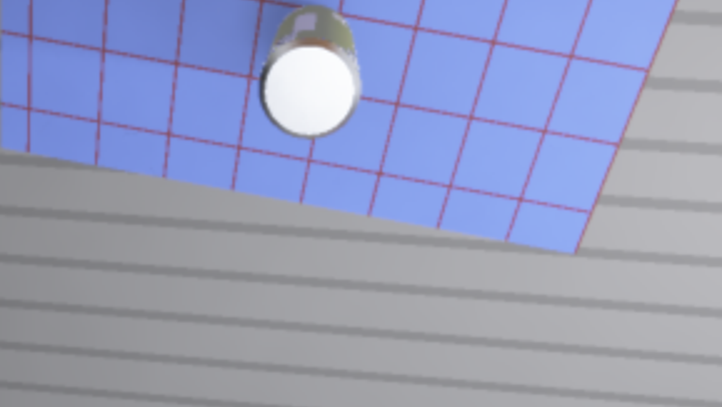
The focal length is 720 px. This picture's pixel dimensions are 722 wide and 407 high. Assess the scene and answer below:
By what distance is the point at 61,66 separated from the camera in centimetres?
49.0

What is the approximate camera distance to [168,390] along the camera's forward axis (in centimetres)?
60.2

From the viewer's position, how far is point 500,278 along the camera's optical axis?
1.877 feet

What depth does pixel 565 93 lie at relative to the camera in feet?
1.695

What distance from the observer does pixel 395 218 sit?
1.793 ft

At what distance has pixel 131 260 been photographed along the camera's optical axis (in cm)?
55.3

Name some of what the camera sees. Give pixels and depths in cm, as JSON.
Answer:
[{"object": "can", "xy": [311, 73], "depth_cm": 36.7}]

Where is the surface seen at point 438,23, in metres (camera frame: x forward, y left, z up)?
(0.494, -0.049, 0.118)

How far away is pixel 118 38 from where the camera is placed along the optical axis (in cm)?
48.6

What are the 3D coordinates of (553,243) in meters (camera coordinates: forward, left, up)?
(0.560, -0.141, -0.031)

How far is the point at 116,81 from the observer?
497mm
